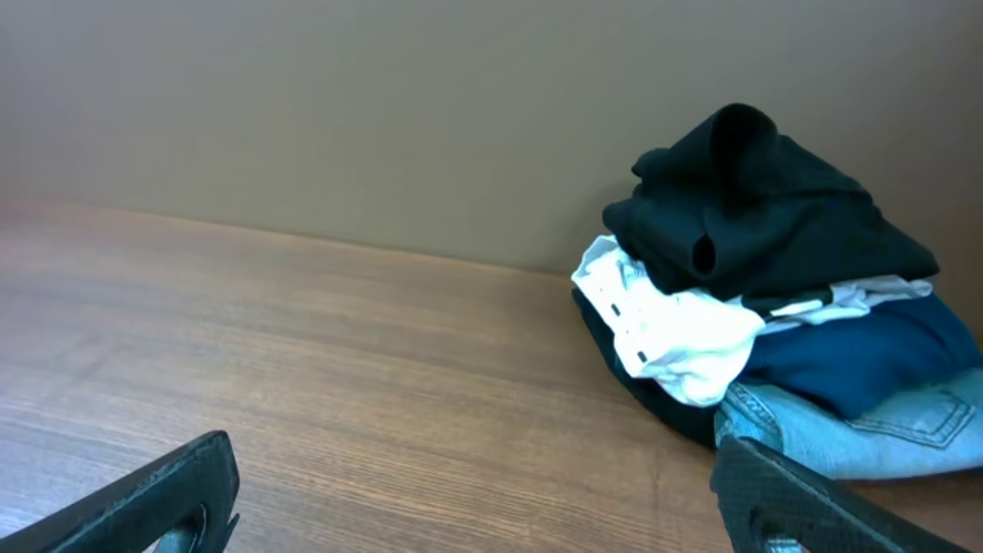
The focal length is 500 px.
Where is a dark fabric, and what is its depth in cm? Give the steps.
Position in the image: (845, 361)
Edge pixels: (847, 320), (871, 408)
Apparent size = √((871 - 847)² + (408 - 320)²) = 91 px
Real size ≈ 6.1 cm
Depth = focal length · real size / apparent size = 500 · 6.1 / 91 = 33.5 cm
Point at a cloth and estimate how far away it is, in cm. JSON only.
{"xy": [684, 332], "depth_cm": 35.9}
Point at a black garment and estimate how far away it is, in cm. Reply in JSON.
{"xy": [745, 220], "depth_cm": 38.5}
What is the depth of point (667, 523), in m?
0.308
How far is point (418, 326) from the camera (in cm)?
49.5
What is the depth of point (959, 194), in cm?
51.2
